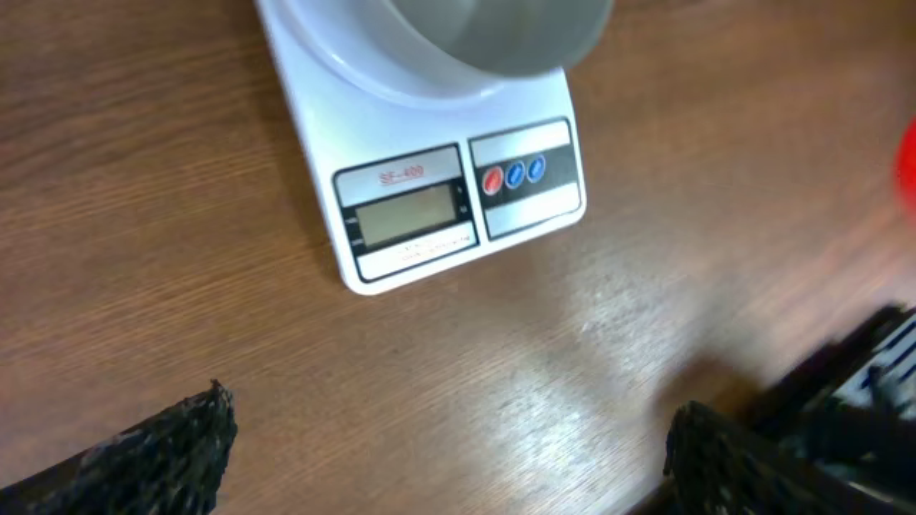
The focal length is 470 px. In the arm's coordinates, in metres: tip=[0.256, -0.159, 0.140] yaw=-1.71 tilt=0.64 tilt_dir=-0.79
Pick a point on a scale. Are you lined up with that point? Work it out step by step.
Scale: at (444, 156)
Where the gripper would land, going straight down: (331, 334)
Gap right in the image ≈ 0.051 m
Gap up in the image ≈ 0.091 m
Image right, in the arm's axes = (cos(yaw), sin(yaw)) = (cos(-1.71), sin(-1.71)) = (-0.139, -0.990)
Image up, in the arm's axes = (-sin(yaw), cos(yaw)) = (0.990, -0.139)
Move = gap right × image right + gap up × image up = 0.051 × (-0.139, -0.990) + 0.091 × (0.990, -0.139) = (0.083, -0.063) m
Goal = tip + move = (0.256, -0.159) + (0.083, -0.063) = (0.339, -0.222) m
Length of the move = √(0.083² + (-0.063)²) = 0.104 m
Lined up (within 0.02 m)? 0.104 ≥ 0.02, so no
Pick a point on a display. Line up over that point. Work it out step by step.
Display: at (415, 212)
Where the gripper would land, going straight down: (331, 334)
Gap right in the image ≈ 0.038 m
Gap up in the image ≈ 0.062 m
Image right, in the arm's axes = (cos(yaw), sin(yaw)) = (cos(-1.71), sin(-1.71)) = (-0.139, -0.990)
Image up, in the arm's axes = (-sin(yaw), cos(yaw)) = (0.990, -0.139)
Move = gap right × image right + gap up × image up = 0.038 × (-0.139, -0.990) + 0.062 × (0.990, -0.139) = (0.056, -0.046) m
Goal = tip + move = (0.256, -0.159) + (0.056, -0.046) = (0.312, -0.205) m
Length of the move = √(0.056² + (-0.046)²) = 0.072 m
Lined up before moving (within 0.02 m)? 0.072 ≥ 0.02, so no
